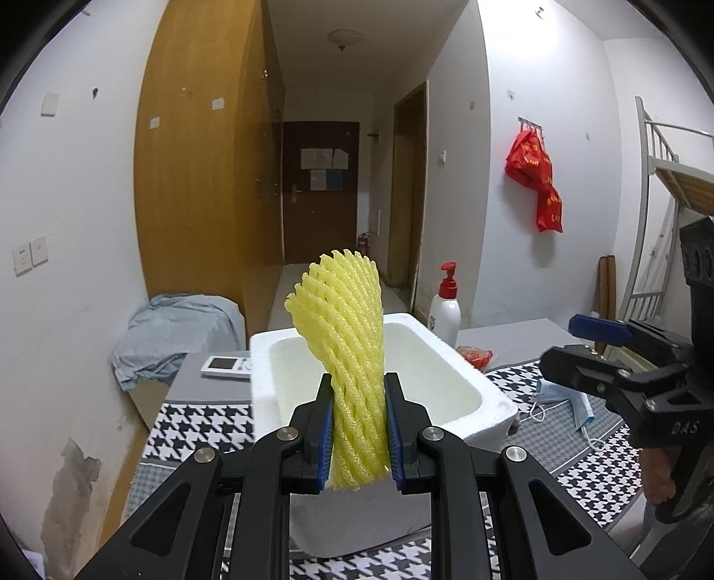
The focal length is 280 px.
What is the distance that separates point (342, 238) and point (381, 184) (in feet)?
3.467

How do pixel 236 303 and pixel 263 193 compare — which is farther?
pixel 263 193

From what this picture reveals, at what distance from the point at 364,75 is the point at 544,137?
2477 mm

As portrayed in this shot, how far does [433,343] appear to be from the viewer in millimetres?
249

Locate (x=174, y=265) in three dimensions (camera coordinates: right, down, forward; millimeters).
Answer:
(-957, -233, 1180)

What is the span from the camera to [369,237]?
3732 mm

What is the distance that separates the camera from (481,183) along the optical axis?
1269mm

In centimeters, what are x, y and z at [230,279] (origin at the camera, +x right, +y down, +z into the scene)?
(-65.6, -15.6, 128.2)

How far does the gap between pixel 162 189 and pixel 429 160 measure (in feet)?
5.867

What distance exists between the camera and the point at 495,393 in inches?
7.09

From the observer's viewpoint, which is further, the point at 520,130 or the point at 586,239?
the point at 586,239

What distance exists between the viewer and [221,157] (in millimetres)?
1020

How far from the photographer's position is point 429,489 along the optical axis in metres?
0.067

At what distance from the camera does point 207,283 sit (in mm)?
1263

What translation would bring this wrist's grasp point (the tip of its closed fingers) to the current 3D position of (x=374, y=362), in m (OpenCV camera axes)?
(0.006, -0.013, -0.019)

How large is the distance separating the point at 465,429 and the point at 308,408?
4.21 inches

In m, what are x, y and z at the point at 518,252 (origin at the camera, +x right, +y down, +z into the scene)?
(0.939, -0.343, 1.398)

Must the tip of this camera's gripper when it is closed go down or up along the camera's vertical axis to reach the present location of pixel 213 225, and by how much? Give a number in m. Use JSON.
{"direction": "up", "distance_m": 0.448}

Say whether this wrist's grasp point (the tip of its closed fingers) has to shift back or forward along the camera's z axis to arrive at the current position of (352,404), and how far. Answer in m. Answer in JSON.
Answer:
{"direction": "back", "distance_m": 0.033}

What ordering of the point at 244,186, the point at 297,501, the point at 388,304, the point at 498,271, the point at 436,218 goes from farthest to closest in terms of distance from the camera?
the point at 388,304
the point at 436,218
the point at 498,271
the point at 244,186
the point at 297,501

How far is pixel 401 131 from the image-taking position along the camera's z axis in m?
2.325

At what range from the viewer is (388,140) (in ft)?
8.435

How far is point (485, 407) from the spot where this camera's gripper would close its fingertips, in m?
0.101

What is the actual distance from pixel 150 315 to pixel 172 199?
1.913 ft

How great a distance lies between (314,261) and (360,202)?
1062 mm

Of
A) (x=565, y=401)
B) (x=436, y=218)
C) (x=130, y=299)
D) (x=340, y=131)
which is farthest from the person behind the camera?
(x=340, y=131)

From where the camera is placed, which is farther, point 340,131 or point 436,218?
point 340,131
